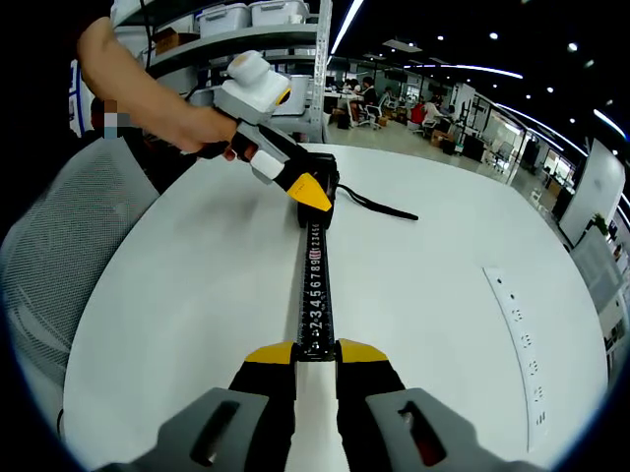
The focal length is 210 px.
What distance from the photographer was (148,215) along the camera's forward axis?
278 millimetres

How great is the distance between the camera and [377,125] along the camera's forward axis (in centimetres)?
373.5

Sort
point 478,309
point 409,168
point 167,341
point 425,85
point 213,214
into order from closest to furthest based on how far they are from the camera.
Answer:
point 167,341 → point 478,309 → point 213,214 → point 409,168 → point 425,85

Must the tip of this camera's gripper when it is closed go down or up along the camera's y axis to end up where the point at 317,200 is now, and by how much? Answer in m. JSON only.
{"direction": "up", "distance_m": 0.113}

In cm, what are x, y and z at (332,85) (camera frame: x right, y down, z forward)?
(28.9, -337.8, 347.6)

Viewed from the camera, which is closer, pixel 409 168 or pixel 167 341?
pixel 167 341

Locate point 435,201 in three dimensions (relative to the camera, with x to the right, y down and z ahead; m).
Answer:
(0.233, -0.085, 0.362)

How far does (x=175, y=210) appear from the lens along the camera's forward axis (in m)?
0.289

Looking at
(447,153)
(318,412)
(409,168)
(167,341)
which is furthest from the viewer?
(447,153)

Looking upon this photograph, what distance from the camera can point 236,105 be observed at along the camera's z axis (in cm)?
18.5

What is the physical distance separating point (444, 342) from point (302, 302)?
0.150 metres

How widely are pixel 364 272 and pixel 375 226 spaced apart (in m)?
0.088

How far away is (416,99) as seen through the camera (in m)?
4.185

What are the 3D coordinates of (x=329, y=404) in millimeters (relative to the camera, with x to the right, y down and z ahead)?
(8, 125, 126)

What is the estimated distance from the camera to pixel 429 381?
0.136 metres

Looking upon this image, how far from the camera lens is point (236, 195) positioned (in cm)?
32.7

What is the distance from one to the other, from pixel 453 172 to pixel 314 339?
0.638 metres

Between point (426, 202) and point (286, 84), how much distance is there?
1.025 feet

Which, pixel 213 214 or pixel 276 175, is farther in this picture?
pixel 213 214

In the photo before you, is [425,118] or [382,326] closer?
[382,326]

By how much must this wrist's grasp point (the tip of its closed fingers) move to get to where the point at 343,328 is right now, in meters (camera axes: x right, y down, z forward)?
(0.018, 0.016, 0.051)

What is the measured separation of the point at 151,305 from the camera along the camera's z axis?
0.547ft

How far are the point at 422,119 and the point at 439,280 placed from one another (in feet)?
17.287

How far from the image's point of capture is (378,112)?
3474 millimetres

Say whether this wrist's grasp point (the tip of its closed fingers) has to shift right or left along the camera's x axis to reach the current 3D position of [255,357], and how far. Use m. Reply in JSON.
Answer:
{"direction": "left", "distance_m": 0.033}

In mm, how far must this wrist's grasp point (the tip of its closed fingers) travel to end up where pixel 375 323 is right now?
76

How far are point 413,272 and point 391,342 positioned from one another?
0.312 feet
